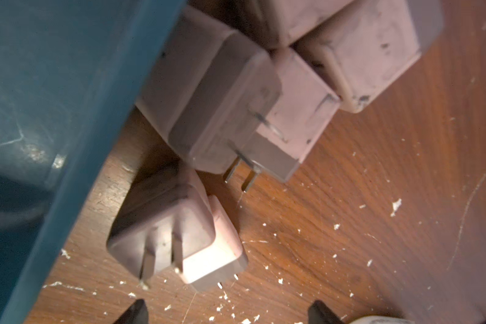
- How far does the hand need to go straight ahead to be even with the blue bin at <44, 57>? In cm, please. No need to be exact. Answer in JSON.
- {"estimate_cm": 3}
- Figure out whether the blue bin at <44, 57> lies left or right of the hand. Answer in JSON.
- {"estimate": "left"}
